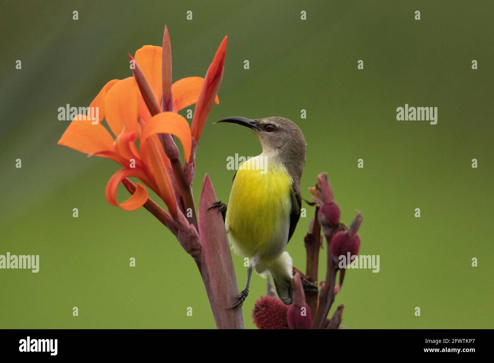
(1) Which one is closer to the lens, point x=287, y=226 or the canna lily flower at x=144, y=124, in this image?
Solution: the canna lily flower at x=144, y=124
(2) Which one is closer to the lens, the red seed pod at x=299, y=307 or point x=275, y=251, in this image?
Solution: the red seed pod at x=299, y=307
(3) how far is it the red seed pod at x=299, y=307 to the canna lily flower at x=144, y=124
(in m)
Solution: roughly 0.104 m
